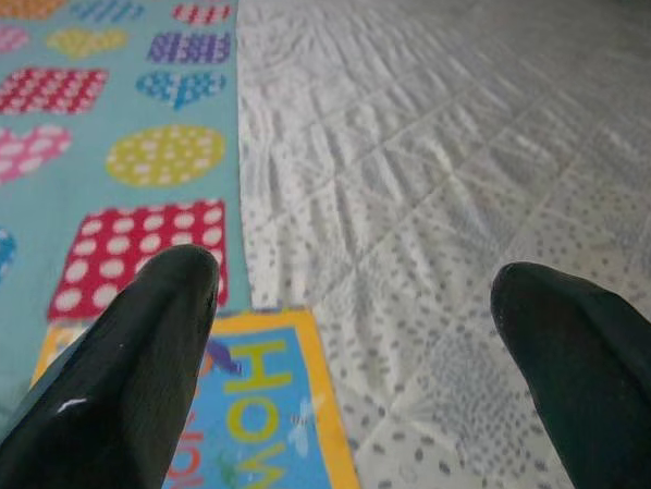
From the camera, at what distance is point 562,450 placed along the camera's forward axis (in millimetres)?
78

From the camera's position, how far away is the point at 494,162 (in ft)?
1.788

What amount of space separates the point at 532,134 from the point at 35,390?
25.99 inches

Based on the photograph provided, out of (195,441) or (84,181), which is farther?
(84,181)

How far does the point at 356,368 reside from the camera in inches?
12.85

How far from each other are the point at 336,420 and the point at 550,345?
23.2 centimetres

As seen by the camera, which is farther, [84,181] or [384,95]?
[384,95]

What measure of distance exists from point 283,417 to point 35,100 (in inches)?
22.33

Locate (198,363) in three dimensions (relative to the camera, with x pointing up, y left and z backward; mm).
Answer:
(-25, 27, -94)

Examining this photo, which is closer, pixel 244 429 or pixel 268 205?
pixel 244 429

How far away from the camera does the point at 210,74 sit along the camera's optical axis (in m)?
0.693

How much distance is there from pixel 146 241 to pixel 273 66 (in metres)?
0.440

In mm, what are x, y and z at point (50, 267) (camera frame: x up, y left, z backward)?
(-20, 237, -381)

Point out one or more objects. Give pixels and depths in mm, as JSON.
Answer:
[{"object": "book", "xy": [249, 419], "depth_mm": 284}]

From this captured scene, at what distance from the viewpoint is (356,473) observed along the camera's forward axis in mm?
273

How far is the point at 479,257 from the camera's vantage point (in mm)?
417

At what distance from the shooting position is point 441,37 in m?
0.897

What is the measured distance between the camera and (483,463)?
0.280 metres
